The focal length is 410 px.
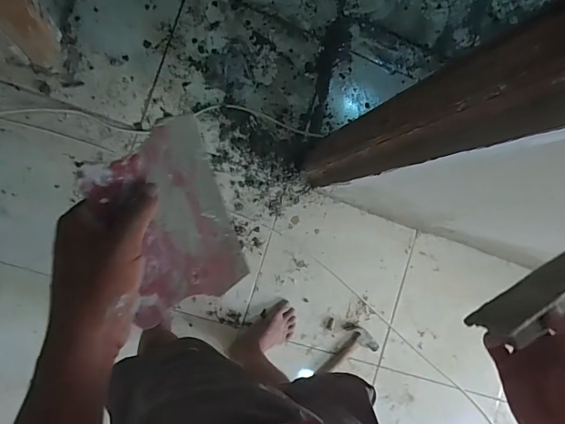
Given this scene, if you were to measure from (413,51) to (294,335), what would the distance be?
1.003m

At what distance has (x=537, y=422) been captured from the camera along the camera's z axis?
416 millimetres

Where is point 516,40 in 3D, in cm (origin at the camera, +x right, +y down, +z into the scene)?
(26.7, -19.7, 47.9)

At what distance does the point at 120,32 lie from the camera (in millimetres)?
1158

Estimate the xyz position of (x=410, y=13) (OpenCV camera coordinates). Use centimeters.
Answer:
(41.5, -64.4, 134.3)

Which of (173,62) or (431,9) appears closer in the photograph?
(173,62)

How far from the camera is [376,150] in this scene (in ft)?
2.650

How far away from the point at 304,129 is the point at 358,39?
0.347 metres

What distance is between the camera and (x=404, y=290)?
1.381 m

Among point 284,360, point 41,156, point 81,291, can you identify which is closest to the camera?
point 81,291

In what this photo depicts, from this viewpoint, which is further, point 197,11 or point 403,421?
point 403,421

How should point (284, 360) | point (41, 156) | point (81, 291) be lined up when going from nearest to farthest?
point (81, 291)
point (41, 156)
point (284, 360)

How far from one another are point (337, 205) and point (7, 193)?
96.3 centimetres

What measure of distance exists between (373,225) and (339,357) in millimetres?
437

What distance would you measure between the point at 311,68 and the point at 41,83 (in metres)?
0.797

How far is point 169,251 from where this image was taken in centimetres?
34.7

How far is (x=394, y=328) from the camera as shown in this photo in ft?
4.474

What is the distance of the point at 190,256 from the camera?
0.369 metres

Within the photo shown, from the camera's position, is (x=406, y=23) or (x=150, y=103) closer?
(x=150, y=103)

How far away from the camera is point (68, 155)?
1123mm

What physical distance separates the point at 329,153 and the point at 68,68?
0.770 m

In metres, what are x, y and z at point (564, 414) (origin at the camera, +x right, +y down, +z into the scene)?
(0.266, 0.191, 0.398)

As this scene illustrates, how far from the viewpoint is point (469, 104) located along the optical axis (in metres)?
0.556
